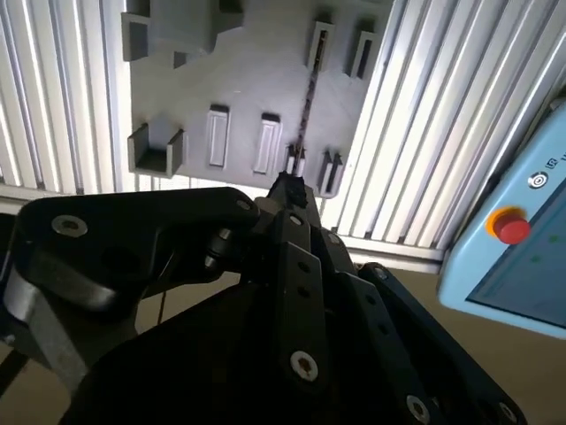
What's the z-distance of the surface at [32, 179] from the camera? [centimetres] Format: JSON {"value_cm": 36.0}
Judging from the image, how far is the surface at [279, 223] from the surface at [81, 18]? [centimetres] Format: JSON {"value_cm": 29.1}
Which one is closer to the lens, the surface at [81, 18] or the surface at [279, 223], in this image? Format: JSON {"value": "surface at [279, 223]"}
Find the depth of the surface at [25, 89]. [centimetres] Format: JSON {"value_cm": 31.5}
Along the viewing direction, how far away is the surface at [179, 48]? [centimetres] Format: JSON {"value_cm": 16.9}
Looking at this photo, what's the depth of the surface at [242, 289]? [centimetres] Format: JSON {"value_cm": 8.5}
